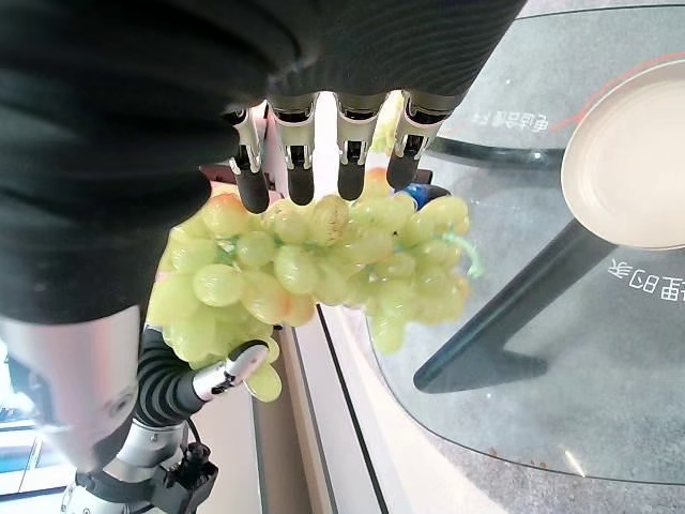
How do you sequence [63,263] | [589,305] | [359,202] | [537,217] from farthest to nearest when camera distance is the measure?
[537,217]
[589,305]
[359,202]
[63,263]

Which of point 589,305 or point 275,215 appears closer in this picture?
point 275,215

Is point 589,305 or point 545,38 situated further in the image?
point 545,38

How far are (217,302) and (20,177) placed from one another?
11.7 cm

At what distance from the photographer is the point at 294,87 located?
0.085 m

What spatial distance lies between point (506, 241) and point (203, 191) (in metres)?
0.607

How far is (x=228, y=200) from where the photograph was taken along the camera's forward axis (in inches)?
6.65

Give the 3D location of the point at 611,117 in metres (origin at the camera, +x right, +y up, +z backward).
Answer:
(0.345, 0.192, -0.410)

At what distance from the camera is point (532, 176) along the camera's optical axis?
21.24 inches

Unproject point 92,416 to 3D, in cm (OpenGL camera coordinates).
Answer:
(-6.5, -3.9, -9.3)

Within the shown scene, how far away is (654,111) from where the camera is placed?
0.375 m

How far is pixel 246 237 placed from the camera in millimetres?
164

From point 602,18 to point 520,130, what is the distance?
16.5cm

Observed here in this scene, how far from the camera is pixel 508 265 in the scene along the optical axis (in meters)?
0.569

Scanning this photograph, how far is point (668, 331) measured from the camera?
15.11 inches

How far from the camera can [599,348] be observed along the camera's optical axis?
1.487ft

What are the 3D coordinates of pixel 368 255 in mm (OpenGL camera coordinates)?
(22, 10, -179)

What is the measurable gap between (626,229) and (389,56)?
45.6cm

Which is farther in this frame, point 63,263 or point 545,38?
point 545,38

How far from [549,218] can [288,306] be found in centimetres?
50.1

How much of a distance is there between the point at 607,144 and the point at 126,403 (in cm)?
54.6

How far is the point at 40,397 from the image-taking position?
0.069m

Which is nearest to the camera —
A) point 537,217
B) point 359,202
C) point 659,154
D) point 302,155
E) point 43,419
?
point 43,419
